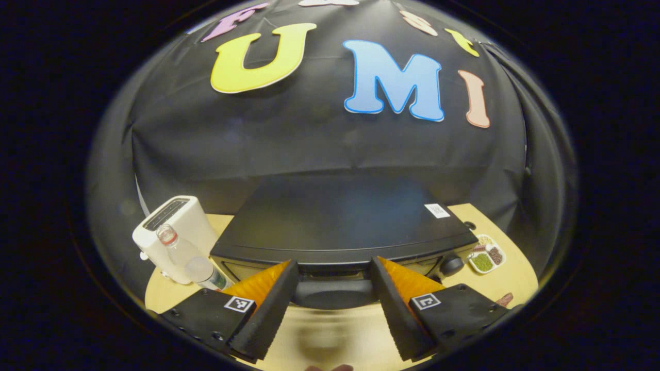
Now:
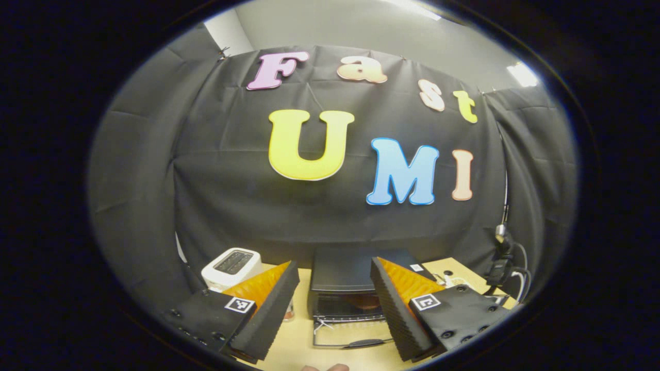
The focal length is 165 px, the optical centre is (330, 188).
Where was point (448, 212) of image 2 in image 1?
[464, 138]
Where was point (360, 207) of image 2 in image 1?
[337, 121]
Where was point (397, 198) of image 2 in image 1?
[392, 106]
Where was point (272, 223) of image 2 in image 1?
[220, 159]
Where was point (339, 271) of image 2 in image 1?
[281, 214]
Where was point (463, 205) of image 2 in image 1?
[481, 133]
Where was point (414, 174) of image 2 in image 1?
[412, 80]
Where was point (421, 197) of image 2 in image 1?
[425, 111]
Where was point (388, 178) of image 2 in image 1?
[373, 79]
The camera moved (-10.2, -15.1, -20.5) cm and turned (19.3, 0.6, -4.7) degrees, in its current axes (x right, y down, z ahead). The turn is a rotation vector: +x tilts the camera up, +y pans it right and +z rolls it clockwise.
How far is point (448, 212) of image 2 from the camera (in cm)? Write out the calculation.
In image 1: (464, 138)
Lens distortion: too large to triangulate
Depth ≈ 69.6 cm
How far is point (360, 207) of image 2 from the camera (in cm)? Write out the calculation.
In image 1: (337, 121)
Lens distortion: too large to triangulate
Depth ≈ 66.6 cm
